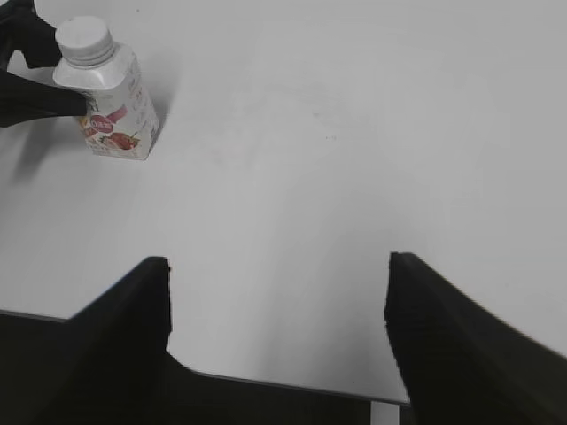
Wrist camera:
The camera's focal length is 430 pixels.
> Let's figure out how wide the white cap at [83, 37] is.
Roughly 38 millimeters
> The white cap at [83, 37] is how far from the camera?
Roughly 333 millimeters
